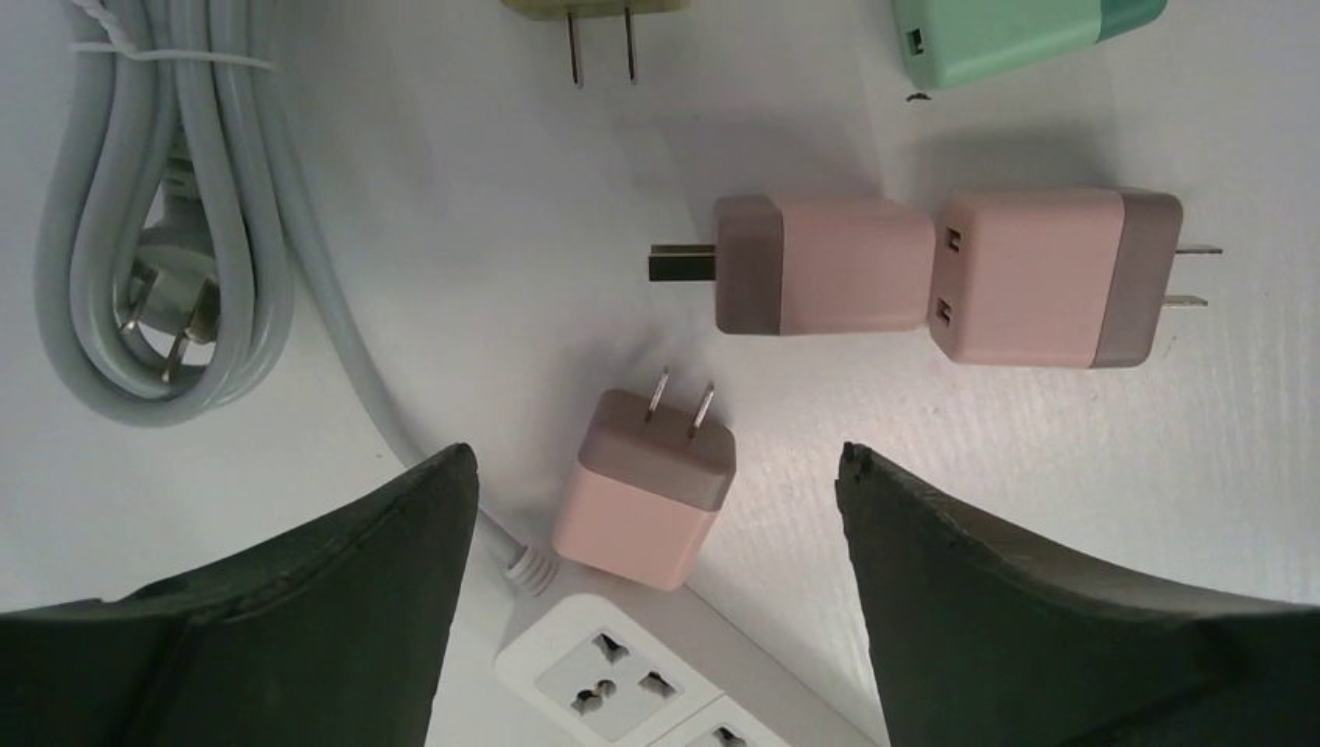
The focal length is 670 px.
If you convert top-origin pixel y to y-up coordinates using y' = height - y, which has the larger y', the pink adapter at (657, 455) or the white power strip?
the pink adapter
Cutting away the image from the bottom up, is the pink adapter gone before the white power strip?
no
